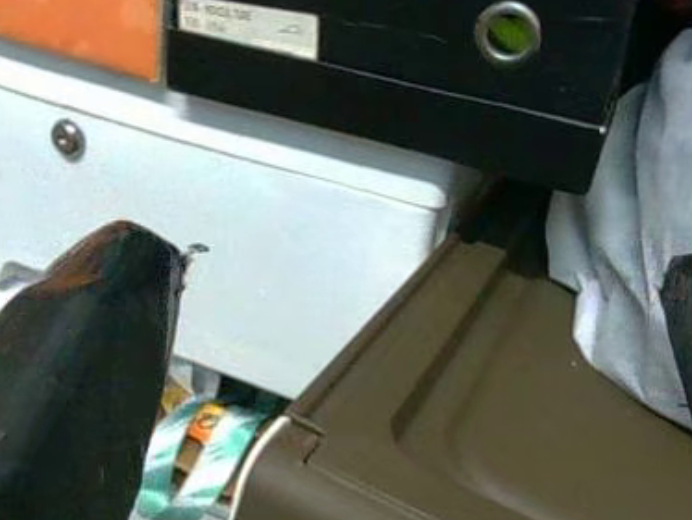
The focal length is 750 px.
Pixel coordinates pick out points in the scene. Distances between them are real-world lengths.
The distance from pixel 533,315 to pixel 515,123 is 10.0 centimetres.
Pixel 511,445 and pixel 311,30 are 19.3 centimetres apart.
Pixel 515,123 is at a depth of 31.4 centimetres.
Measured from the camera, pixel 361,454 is 24.1 centimetres away.
